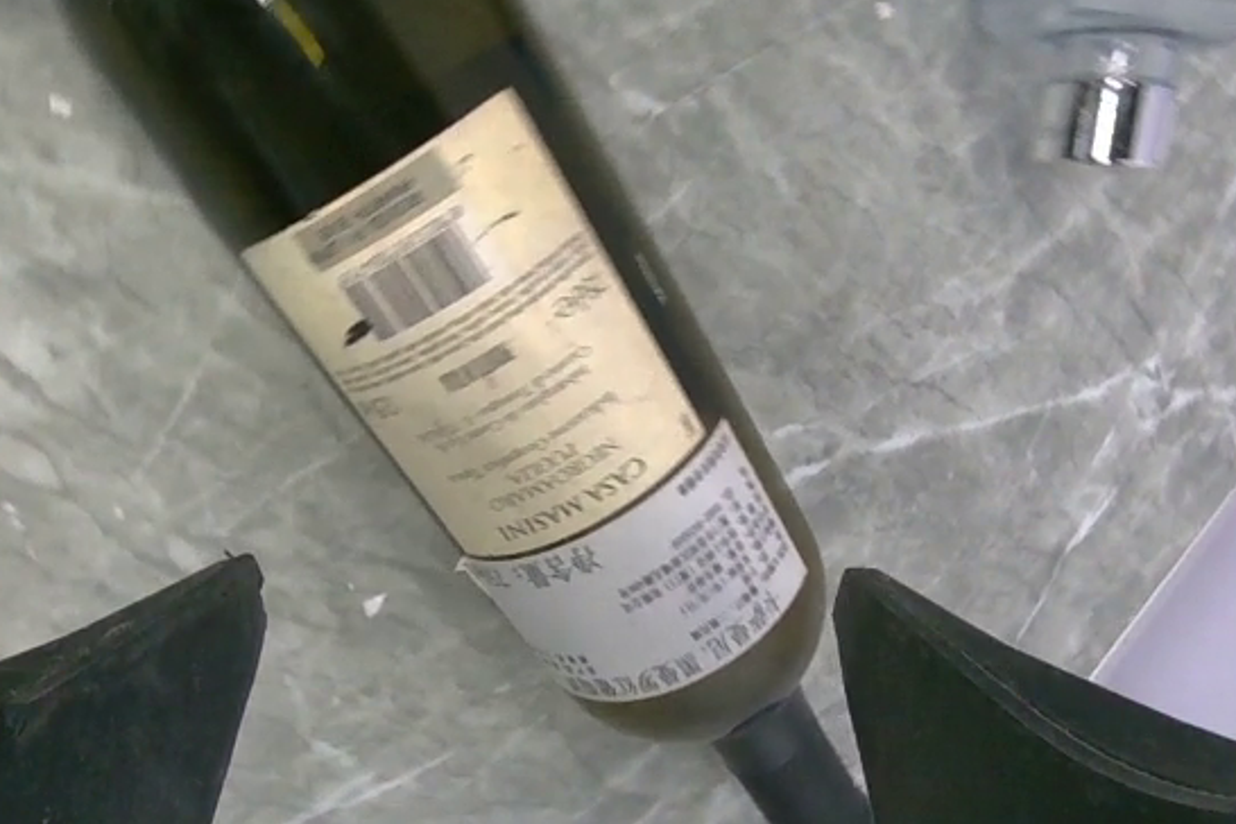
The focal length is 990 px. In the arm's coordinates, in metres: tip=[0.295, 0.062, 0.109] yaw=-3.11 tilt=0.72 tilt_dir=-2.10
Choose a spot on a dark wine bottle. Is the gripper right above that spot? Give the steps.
Dark wine bottle: pixel (320, 57)
Where the gripper would land: (443, 497)
Error right in the image ≈ -0.020 m
Error up in the image ≈ 0.079 m
Image right, in the arm's axes = (cos(yaw), sin(yaw)) = (cos(-3.11), sin(-3.11)) = (-1.000, -0.032)
Image up, in the arm's axes = (-sin(yaw), cos(yaw)) = (0.032, -1.000)
Move = error right · image right + error up · image up = -0.020 · (-1.000, -0.032) + 0.079 · (0.032, -1.000) = (0.023, -0.078) m
Target = tip + move = (0.295, 0.062) + (0.023, -0.078) = (0.318, -0.016) m
Length of the move = √(0.023² + (-0.078)²) = 0.081 m
Lined up (within 0.02 m)? 0.081 ≥ 0.02, so no
